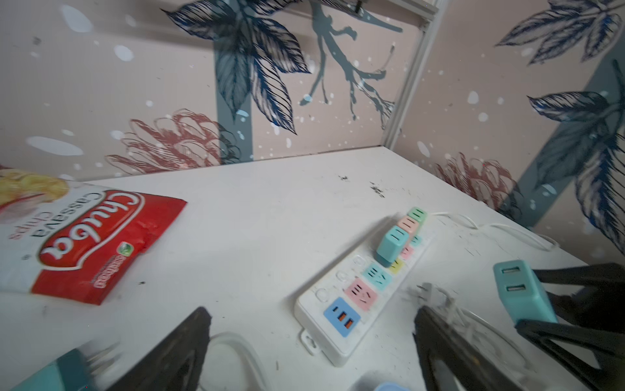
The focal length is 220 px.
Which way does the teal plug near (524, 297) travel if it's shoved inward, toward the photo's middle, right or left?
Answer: Left
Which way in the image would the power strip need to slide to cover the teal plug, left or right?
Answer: Right
